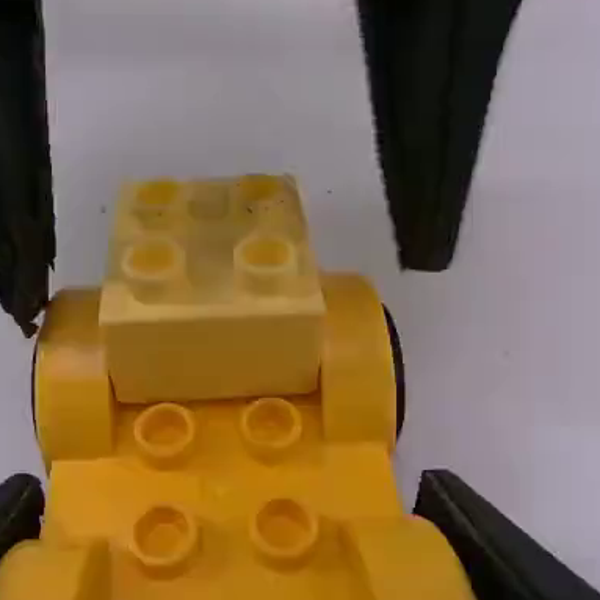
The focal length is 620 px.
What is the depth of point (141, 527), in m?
0.081
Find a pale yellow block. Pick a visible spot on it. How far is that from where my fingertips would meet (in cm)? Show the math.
Where the fingertips would meet: at (239, 508), depth ≈ 9.5 cm
Pale yellow block: at (215, 351), depth ≈ 9.0 cm
Forward = object depth - fingertip depth = 9.0 - 9.5 = -0.5 cm
Right of the fingertips ≈ -0.4 cm
Down from the fingertips ≈ -2.5 cm
Distance = √(forward² + right² + down²) = √((-0.5)² + (-0.4)² + (-2.5)²) = 2.6 cm
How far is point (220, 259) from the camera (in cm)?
9.4
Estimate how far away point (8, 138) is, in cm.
8.7
